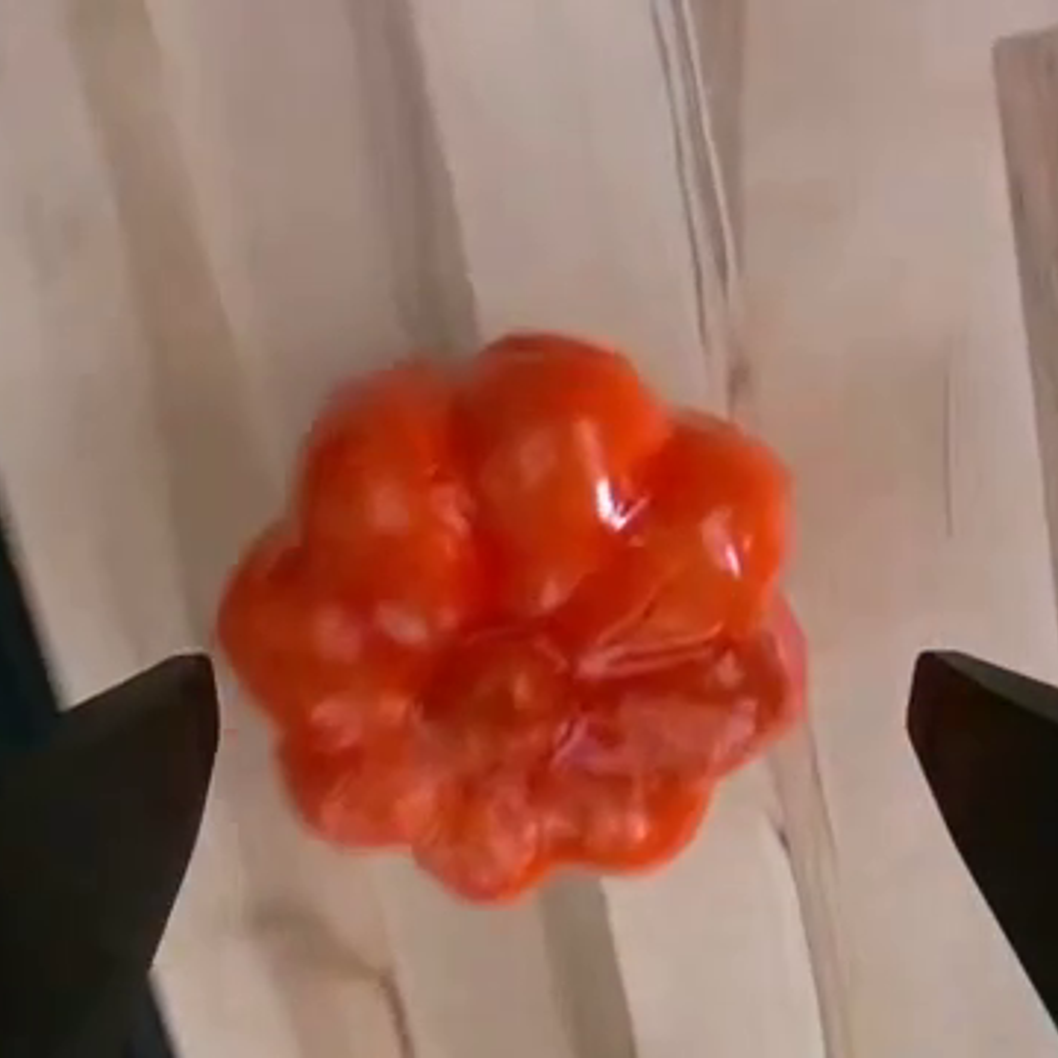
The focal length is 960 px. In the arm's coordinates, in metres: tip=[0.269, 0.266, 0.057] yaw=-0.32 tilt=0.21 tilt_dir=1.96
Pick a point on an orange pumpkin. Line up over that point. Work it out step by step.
Orange pumpkin: at (518, 601)
Spot straight below the gripper: (584, 674)
Offset right in the image ≈ -0.008 m
Offset up in the image ≈ 0.009 m
Image right, in the arm's axes = (cos(yaw), sin(yaw)) = (cos(-0.32), sin(-0.32)) = (0.949, -0.315)
Image up, in the arm's axes = (-sin(yaw), cos(yaw)) = (0.315, 0.949)
Move = offset right · image right + offset up · image up = -0.008 · (0.949, -0.315) + 0.009 · (0.315, 0.949) = (-0.005, 0.011) m
Target = tip + move = (0.269, 0.266) + (-0.005, 0.011) = (0.264, 0.277) m
Length of the move = √((-0.005)² + 0.011²) = 0.012 m
Lined up before the move (within 0.02 m)? 0.012 < 0.02, so yes
